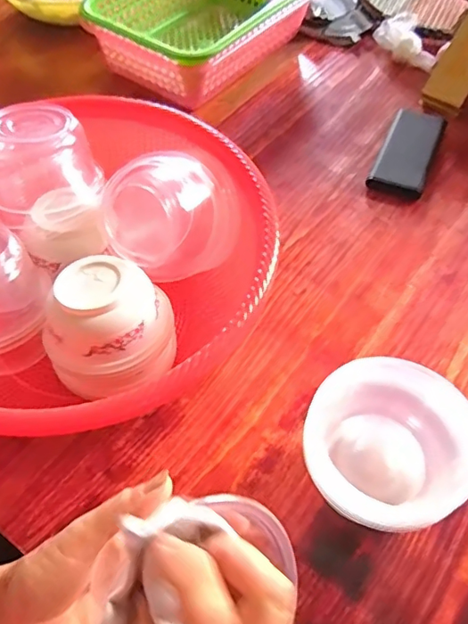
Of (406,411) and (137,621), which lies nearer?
(137,621)

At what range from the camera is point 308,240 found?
602 mm

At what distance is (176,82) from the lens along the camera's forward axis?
0.697 metres

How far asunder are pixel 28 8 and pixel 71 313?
1.986 ft

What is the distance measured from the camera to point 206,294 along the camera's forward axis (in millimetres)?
532

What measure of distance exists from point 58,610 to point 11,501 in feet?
0.568

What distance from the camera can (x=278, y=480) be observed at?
0.444 m

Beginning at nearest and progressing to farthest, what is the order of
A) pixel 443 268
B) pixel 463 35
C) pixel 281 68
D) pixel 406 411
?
pixel 406 411
pixel 443 268
pixel 463 35
pixel 281 68

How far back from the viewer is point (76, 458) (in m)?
0.441

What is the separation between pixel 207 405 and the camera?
0.478 metres

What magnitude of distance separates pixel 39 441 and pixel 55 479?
0.126 ft

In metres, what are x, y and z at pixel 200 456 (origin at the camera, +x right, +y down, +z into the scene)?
(-0.029, 0.123, 0.450)

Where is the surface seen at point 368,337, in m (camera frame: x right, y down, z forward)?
(0.128, 0.025, 0.521)

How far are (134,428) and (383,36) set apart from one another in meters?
0.674

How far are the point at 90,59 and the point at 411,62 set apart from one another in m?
0.459

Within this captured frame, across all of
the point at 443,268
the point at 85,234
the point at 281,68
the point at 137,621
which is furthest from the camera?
the point at 281,68

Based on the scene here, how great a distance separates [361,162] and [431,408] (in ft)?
1.243

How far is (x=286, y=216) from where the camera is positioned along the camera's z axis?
0.620 m

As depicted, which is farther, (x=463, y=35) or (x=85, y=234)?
(x=463, y=35)

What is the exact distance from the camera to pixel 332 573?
15.96 inches

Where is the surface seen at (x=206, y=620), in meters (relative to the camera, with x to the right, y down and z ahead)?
(-0.010, 0.110, 0.187)

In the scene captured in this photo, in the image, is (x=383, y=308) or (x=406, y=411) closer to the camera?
(x=406, y=411)

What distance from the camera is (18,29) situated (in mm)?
857
